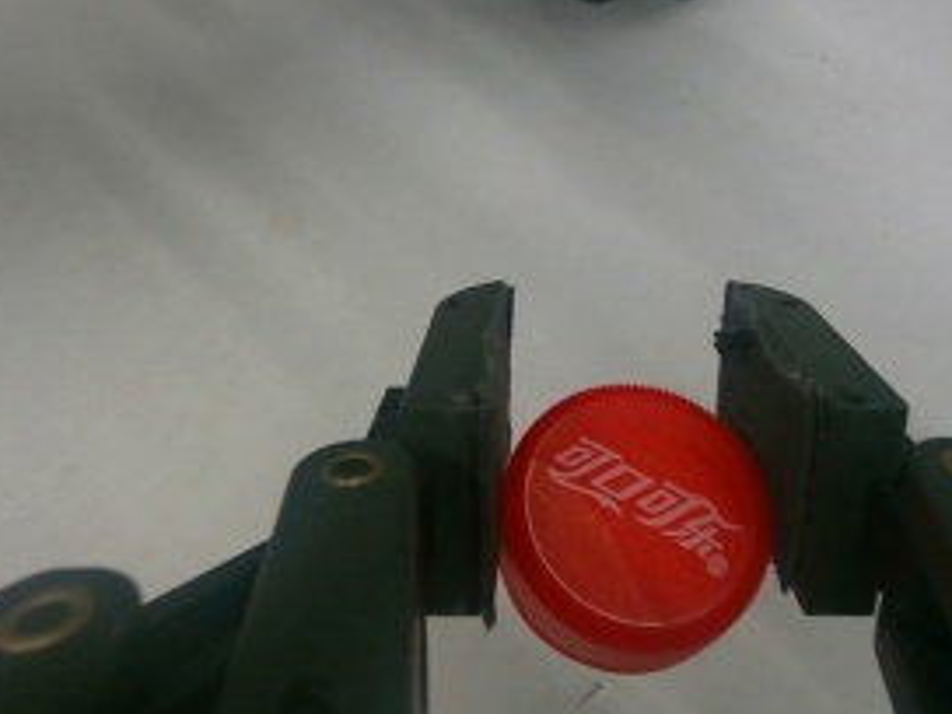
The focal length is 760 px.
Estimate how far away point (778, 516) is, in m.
0.07
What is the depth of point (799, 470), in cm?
6.9
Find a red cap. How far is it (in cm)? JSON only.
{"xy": [635, 523], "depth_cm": 6.9}
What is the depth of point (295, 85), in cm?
21.4
